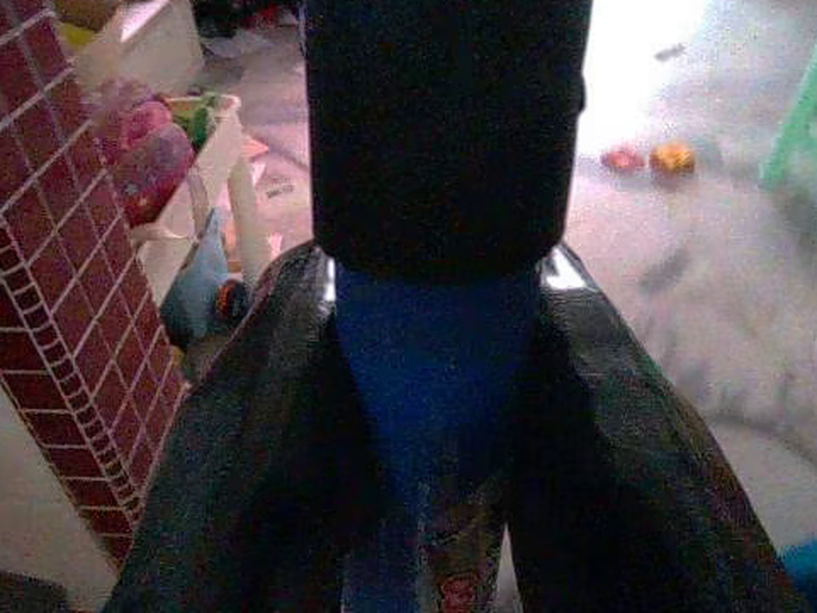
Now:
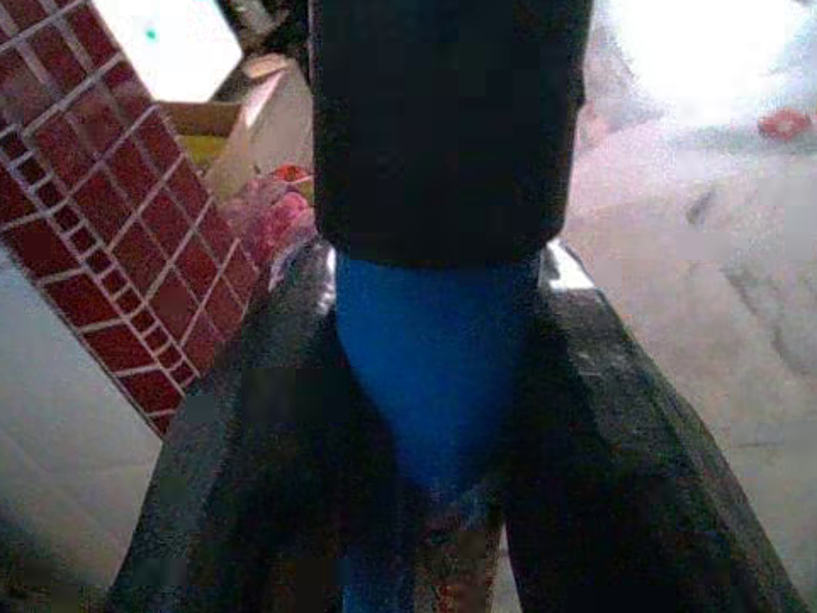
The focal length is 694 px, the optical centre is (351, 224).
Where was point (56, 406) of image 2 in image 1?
out of view
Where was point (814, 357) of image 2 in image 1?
hidden
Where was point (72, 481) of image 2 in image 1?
out of view
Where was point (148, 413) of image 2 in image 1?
out of view
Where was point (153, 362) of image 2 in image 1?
out of view
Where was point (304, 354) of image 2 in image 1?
on the gripper
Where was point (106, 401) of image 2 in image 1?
out of view
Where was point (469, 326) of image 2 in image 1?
on the gripper
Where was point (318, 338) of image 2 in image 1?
on the gripper
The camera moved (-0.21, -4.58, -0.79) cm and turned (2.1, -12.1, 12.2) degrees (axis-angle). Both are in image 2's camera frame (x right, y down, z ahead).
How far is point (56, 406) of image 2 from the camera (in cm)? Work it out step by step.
Match in image 1: out of view, so can't triangulate
Estimated depth ~ 56.5 cm
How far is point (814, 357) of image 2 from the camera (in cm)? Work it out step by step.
Match in image 1: hidden, so can't triangulate
Estimated depth ~ 99.9 cm
